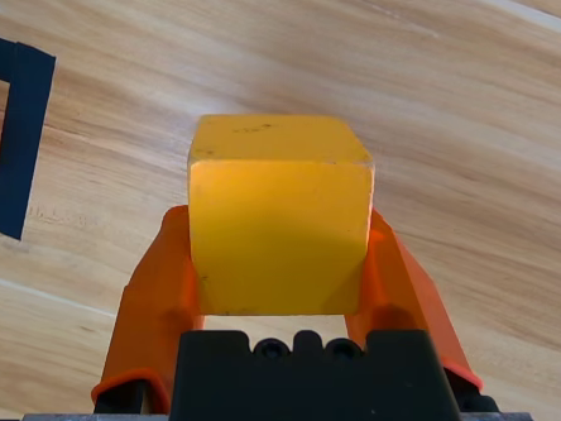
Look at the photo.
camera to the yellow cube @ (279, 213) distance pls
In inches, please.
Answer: about 4.6 inches
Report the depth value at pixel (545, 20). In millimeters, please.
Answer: about 225 millimeters
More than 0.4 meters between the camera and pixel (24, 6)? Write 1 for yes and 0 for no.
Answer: 0
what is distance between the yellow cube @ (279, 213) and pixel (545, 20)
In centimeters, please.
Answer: about 18.3 centimeters
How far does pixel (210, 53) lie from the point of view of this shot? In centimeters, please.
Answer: about 23.0 centimeters
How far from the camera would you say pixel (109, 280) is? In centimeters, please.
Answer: about 27.1 centimeters
